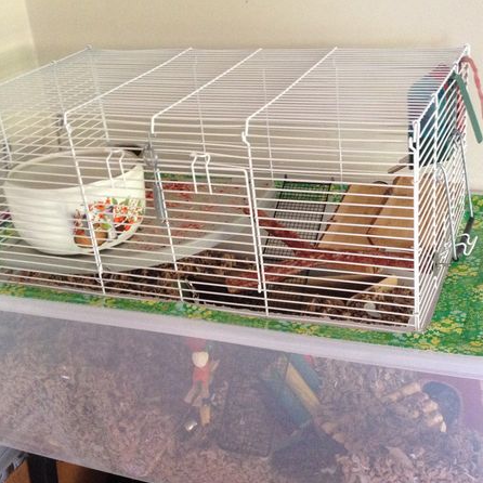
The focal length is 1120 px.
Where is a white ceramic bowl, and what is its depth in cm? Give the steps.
Pixel: (64, 199)
Edges: (9, 208), (144, 191)
Apparent span = sqrt((144 - 9)^2 + (208 - 191)^2) = 136 px
True span: about 18.7 cm
Distance from the camera = focal length * true span / apparent span = 1120 * 18.7 / 136 = 154.0 cm
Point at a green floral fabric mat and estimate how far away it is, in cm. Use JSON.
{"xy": [449, 325], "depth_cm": 140.3}
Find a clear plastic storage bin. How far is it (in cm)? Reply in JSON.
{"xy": [248, 402], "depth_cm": 149.6}
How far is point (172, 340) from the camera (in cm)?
149.6
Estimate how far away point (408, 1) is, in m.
1.626
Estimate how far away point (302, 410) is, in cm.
146.7
